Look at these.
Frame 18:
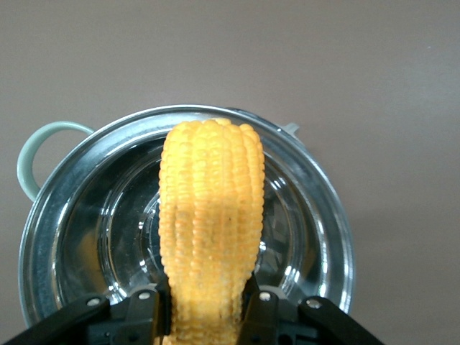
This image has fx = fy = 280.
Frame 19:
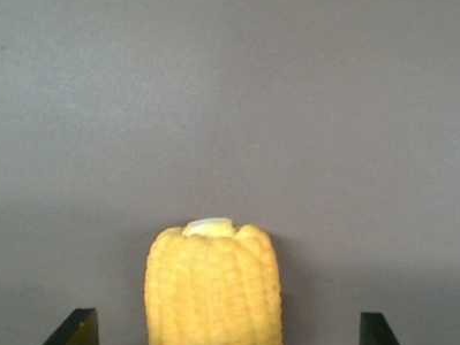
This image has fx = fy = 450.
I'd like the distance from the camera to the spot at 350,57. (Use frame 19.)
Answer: 19.6 cm
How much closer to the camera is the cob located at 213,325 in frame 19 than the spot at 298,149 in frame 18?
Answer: 4.1 cm
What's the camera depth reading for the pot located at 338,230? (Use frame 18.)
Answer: 19.4 cm
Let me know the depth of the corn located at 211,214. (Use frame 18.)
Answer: 11.8 cm
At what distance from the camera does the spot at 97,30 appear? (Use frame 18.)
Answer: 33.5 cm
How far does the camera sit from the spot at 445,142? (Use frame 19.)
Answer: 19.1 cm
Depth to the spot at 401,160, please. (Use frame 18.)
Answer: 33.5 cm
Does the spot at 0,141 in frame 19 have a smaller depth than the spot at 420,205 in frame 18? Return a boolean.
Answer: true
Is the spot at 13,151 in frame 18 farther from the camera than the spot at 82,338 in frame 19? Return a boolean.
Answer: true
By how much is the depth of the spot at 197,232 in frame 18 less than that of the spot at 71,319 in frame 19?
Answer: 2.7 cm
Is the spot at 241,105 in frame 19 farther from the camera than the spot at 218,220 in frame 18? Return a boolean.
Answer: true
